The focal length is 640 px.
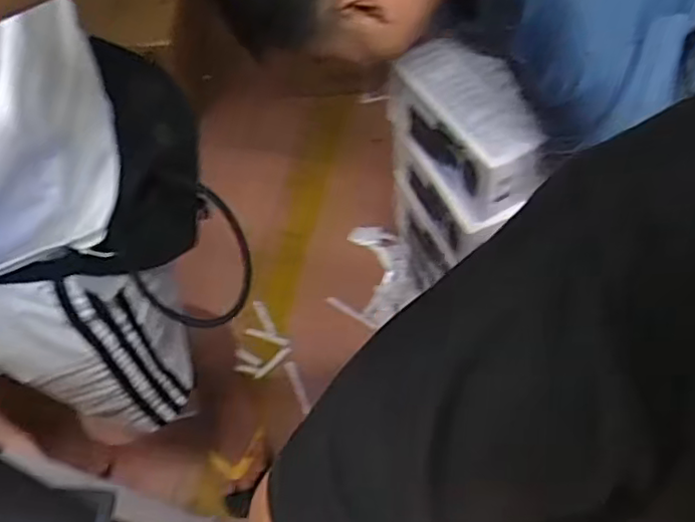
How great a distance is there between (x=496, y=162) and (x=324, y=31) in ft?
0.85

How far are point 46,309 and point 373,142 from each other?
4.132ft

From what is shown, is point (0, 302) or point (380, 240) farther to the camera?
point (380, 240)

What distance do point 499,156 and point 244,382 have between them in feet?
2.16

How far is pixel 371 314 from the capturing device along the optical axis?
1.34 meters

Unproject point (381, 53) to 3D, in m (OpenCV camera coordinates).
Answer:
(0.039, -0.241, 0.749)

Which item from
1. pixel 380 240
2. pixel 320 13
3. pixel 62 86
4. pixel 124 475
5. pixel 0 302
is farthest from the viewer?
pixel 380 240

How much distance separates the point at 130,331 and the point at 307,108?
1.26 metres

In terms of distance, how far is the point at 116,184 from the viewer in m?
0.46

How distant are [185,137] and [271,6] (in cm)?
22.1

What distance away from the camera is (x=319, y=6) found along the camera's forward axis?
66.8 cm

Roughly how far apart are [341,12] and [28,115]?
1.285 feet

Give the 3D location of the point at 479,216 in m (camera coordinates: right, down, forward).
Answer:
(0.181, -0.061, 0.882)

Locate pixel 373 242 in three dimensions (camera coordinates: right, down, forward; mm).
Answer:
(57, -42, 1446)

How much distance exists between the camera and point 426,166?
0.95 metres

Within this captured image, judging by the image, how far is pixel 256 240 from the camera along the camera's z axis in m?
1.42

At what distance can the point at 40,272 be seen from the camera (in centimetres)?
46.2

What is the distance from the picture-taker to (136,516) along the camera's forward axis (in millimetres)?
684

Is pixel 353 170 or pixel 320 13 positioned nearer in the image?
pixel 320 13

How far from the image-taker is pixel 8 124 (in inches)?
14.36

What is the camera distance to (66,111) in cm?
40.7

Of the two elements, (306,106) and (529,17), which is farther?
(306,106)

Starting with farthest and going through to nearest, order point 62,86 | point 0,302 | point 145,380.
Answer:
point 145,380
point 0,302
point 62,86
